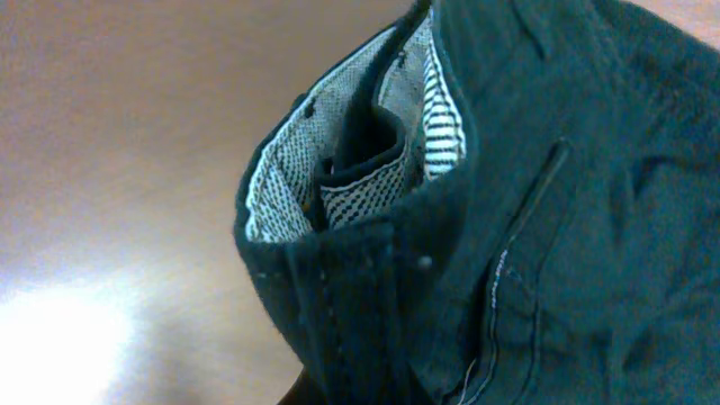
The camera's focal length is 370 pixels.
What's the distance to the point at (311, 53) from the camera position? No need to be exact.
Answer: 218 mm
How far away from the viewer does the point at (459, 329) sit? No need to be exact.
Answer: 189 mm
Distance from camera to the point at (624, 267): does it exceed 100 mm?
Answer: Yes
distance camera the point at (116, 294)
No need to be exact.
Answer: 210 mm
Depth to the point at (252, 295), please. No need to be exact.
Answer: 205 mm
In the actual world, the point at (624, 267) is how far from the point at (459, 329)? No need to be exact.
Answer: 91 mm
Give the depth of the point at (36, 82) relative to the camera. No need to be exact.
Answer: 227 mm
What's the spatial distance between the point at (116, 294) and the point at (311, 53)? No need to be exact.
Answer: 181 mm
